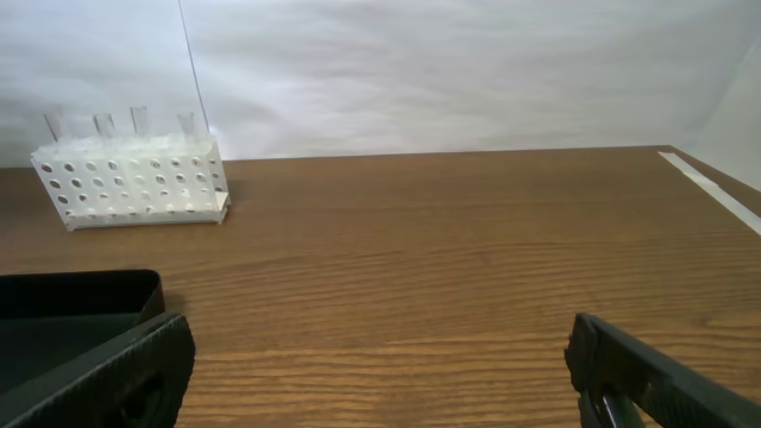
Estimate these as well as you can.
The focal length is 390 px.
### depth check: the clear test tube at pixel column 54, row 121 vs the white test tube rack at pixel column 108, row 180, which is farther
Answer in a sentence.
The clear test tube is the farther one.

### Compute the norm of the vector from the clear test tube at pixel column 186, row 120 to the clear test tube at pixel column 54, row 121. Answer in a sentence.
I get 19.1 centimetres.

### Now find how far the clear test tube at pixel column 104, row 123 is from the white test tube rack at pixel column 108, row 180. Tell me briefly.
About 20.5 centimetres, straight-line.

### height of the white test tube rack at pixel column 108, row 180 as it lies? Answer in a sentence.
I'd say 9.1 centimetres.

